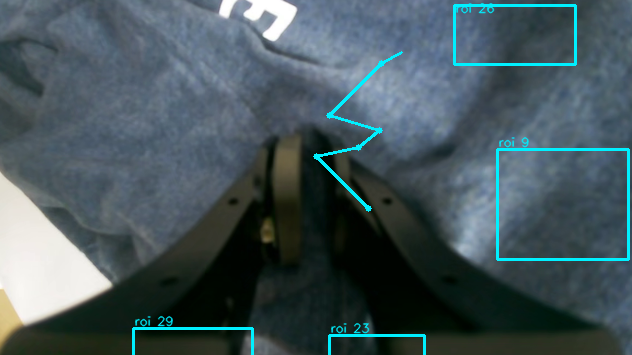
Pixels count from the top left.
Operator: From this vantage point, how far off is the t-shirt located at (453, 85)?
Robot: ~10 cm
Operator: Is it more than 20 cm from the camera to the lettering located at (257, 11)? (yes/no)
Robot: no
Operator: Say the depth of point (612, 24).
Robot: ~8 cm
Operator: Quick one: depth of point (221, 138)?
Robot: ~13 cm
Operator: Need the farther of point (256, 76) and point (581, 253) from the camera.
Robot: point (256, 76)
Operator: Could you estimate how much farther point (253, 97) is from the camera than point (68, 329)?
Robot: ~8 cm
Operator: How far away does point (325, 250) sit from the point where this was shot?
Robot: ~10 cm
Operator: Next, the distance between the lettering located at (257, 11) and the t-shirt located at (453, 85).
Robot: ~8 cm
